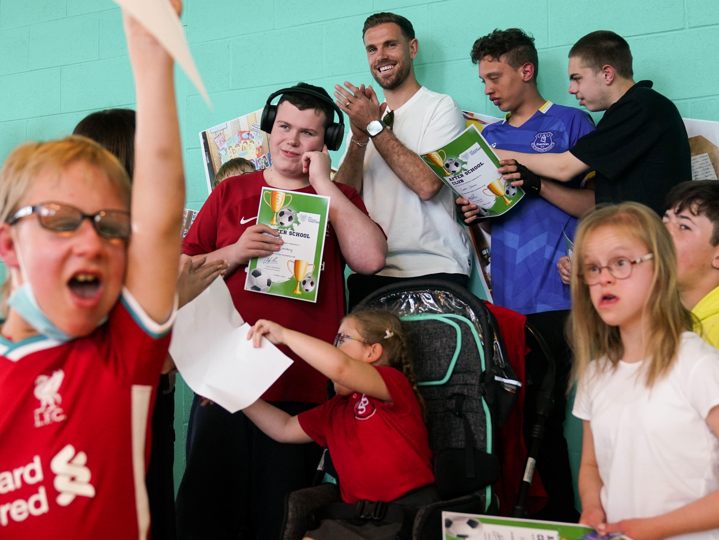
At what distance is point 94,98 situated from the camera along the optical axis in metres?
3.45

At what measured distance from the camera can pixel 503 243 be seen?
8.31ft

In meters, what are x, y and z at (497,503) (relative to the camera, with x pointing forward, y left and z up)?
(1.76, -0.35, -0.59)

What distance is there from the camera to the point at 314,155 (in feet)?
6.65

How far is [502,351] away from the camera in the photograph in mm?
1815

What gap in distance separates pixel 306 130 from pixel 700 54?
1460 mm

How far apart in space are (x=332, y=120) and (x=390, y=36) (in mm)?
663

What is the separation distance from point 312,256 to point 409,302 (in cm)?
33

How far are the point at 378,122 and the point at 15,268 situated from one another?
5.76 ft

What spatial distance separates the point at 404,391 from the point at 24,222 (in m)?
1.13

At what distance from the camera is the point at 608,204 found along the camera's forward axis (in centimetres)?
155

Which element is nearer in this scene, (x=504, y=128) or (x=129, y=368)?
(x=129, y=368)

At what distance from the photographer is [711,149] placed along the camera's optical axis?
2.43m

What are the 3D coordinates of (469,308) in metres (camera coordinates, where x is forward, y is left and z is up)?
(1.92, -0.30, -0.11)

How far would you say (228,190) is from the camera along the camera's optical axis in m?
2.08

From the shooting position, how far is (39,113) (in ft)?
11.7

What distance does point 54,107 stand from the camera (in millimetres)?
3532

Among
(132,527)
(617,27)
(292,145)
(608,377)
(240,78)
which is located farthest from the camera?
(240,78)

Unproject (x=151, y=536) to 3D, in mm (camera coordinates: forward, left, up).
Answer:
(1636, 496, -634)

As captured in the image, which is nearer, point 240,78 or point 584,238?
point 584,238

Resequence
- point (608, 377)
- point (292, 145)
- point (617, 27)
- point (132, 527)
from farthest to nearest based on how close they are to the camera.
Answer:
point (617, 27)
point (292, 145)
point (608, 377)
point (132, 527)

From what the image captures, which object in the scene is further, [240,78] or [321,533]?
[240,78]

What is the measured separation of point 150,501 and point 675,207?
1.42 meters
